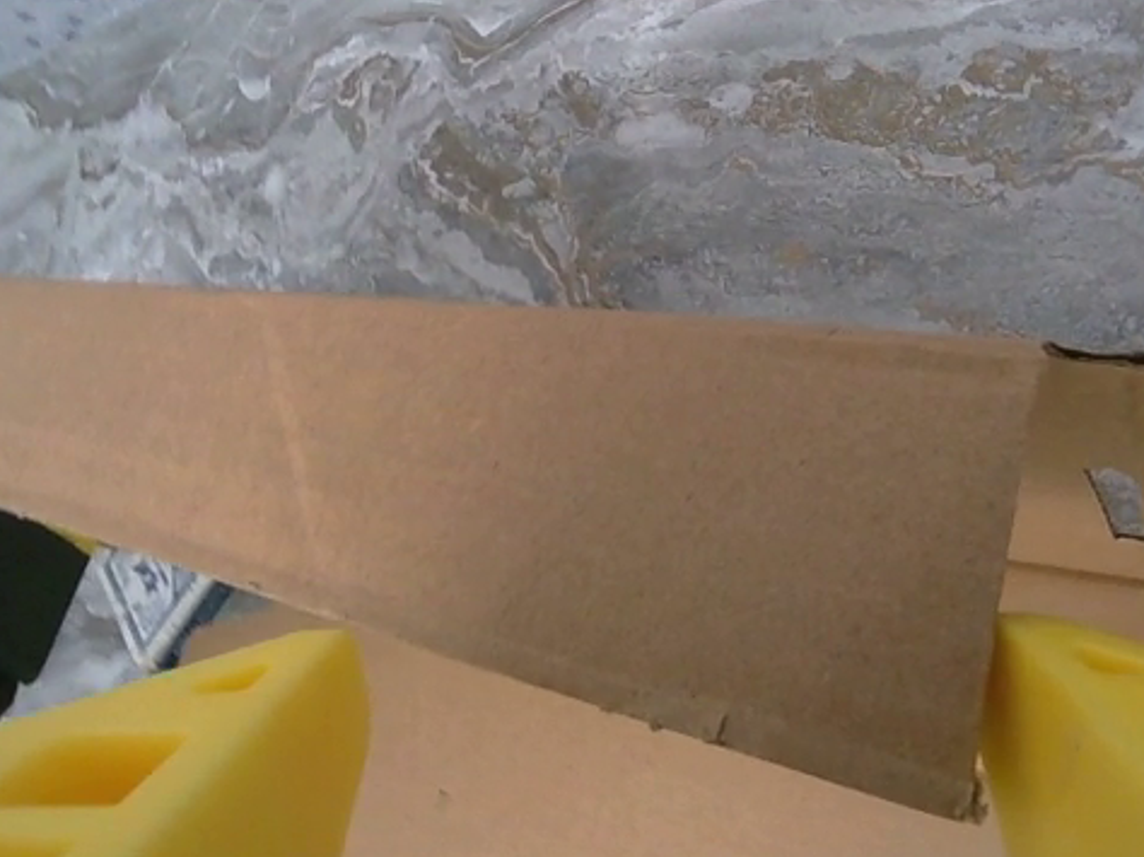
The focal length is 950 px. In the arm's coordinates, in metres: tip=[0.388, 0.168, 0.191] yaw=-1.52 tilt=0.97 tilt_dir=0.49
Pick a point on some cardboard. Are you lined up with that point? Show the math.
Cardboard: pixel (720, 529)
Going straight down, the gripper lands at: (667, 669)
Error right in the image ≈ 0.008 m
Error up in the image ≈ 0.014 m
Image right, in the arm's axes = (cos(yaw), sin(yaw)) = (cos(-1.52), sin(-1.52)) = (0.051, -0.999)
Image up, in the arm's axes = (-sin(yaw), cos(yaw)) = (0.999, 0.051)
Move = error right × image right + error up × image up = 0.008 × (0.051, -0.999) + 0.014 × (0.999, 0.051) = (0.014, -0.007) m
New position = tip + move = (0.388, 0.168) + (0.014, -0.007) = (0.402, 0.161) m
Length of the move = √(0.014² + (-0.007)²) = 0.016 m
Lined up (within 0.02 m)? 0.016 < 0.02, so yes
